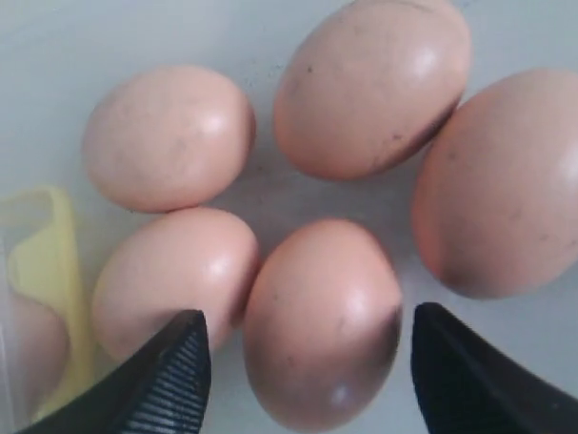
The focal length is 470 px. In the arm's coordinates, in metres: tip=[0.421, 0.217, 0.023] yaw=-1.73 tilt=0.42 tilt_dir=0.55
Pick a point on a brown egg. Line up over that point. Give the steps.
Brown egg: pixel (322, 321)
Where the gripper would land: (309, 342)
Offset right in the image ≈ 0.006 m
Offset up in the image ≈ 0.008 m
Image right, in the arm's axes = (cos(yaw), sin(yaw)) = (cos(-1.73), sin(-1.73)) = (-0.159, -0.987)
Image up, in the arm's axes = (-sin(yaw), cos(yaw)) = (0.987, -0.159)
Move = offset right × image right + offset up × image up = 0.006 × (-0.159, -0.987) + 0.008 × (0.987, -0.159) = (0.007, -0.007) m
Goal = tip + move = (0.421, 0.217) + (0.007, -0.007) = (0.428, 0.210) m
Length of the move = √(0.007² + (-0.007)²) = 0.010 m
Lined up before the move (within 0.02 m)? 0.010 < 0.02, so yes
